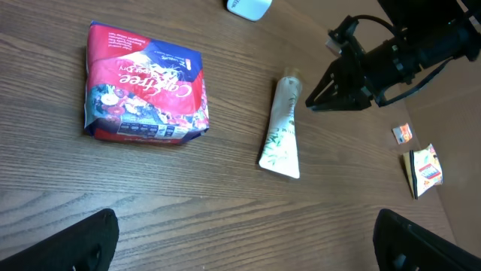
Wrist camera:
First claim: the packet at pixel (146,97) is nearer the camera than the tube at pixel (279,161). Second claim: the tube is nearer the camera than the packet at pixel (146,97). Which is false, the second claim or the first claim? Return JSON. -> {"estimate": "the second claim"}
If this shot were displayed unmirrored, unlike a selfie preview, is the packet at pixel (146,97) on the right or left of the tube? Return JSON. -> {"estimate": "left"}
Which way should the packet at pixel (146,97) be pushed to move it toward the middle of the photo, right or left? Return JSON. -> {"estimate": "right"}
